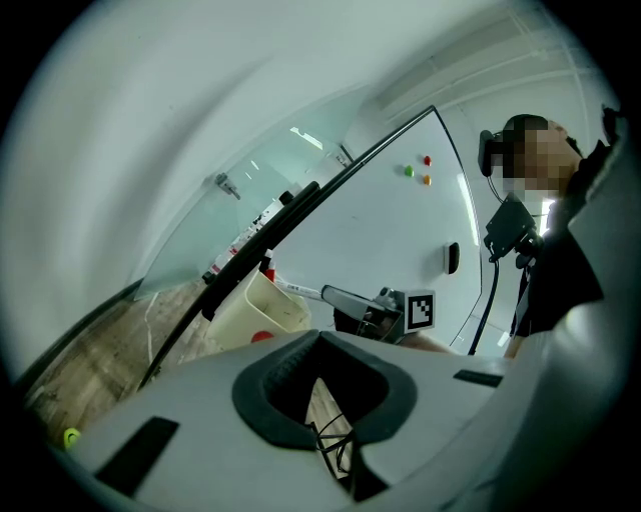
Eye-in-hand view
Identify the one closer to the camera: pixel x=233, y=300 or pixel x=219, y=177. Looks like pixel x=233, y=300.
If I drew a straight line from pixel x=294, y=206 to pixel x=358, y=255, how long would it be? I get 16.5 cm.
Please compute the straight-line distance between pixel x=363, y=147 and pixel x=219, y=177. approx 173.9 cm
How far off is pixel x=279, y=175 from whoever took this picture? About 119.9 cm from the camera.
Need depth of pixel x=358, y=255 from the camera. Looks like 31.5 cm.
